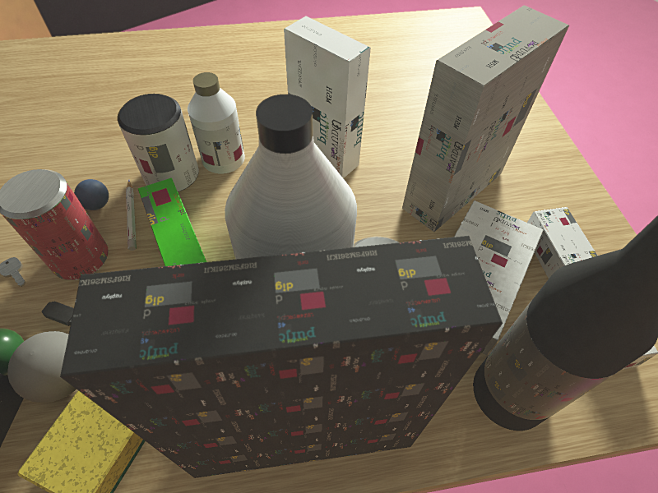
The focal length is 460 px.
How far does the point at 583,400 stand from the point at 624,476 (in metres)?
1.106

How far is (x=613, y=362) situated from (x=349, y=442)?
0.685 feet

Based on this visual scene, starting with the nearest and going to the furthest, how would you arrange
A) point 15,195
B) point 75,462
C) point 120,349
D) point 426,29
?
point 120,349
point 75,462
point 15,195
point 426,29

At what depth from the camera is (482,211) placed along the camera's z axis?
0.560 meters

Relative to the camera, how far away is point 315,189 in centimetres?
26.7

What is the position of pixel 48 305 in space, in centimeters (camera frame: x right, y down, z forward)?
(-31.2, 6.5, 51.2)

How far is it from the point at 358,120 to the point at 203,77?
195mm

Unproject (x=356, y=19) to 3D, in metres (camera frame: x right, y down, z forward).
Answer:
(0.053, -0.435, 0.882)

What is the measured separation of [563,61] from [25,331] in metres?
2.715

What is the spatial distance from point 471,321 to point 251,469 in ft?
0.985

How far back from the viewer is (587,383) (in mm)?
337

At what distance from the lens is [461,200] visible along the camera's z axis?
1.942 ft

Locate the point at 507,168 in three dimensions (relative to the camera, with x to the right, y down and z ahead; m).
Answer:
(0.255, -0.111, 0.659)

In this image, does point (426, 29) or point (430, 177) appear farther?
point (426, 29)

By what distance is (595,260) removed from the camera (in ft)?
0.993

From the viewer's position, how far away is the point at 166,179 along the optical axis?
578mm

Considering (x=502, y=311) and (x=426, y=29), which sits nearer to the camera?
(x=502, y=311)

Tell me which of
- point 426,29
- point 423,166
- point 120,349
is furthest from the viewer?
point 426,29

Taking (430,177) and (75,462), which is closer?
(75,462)

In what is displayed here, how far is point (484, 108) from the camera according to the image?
1.470 feet

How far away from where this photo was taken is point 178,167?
58.6cm

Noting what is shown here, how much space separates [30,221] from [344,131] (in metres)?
0.352

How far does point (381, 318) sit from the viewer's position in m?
0.220
